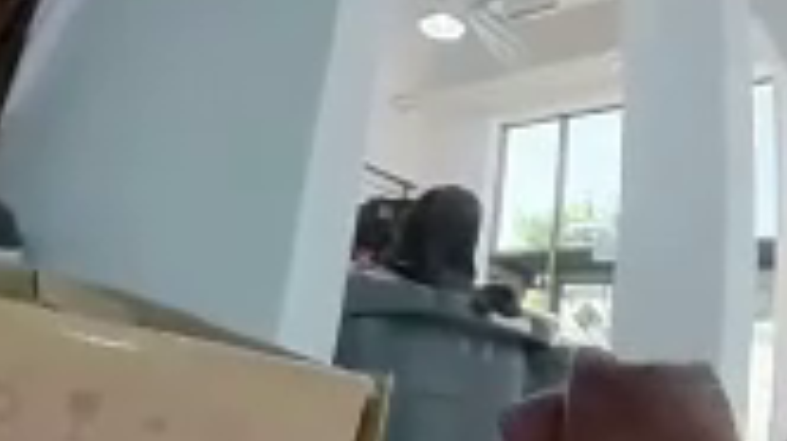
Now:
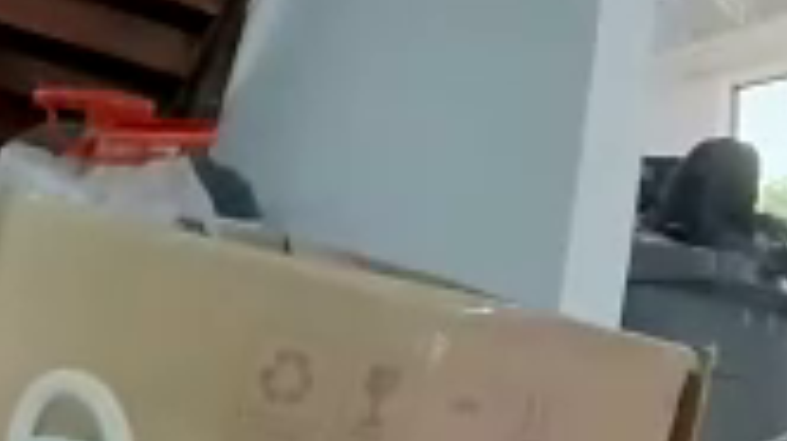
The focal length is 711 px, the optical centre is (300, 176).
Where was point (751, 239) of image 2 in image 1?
[470, 277]
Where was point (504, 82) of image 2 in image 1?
[246, 132]
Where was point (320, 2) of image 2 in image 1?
[95, 36]
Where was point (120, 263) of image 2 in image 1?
out of view
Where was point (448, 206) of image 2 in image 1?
[191, 242]
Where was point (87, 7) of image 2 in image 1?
out of view
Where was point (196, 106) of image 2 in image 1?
out of view
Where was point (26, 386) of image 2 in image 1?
out of view
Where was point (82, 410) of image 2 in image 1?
out of view
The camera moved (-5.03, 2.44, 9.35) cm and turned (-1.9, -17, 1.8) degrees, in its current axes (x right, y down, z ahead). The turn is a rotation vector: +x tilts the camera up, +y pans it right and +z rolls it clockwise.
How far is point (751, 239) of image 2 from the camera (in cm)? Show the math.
In image 1: (470, 277)
Lens distortion: too large to triangulate
Depth by eye ≈ 101.5 cm
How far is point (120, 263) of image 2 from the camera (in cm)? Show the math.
In image 1: out of view, so can't triangulate
Depth by eye ≈ 36.1 cm
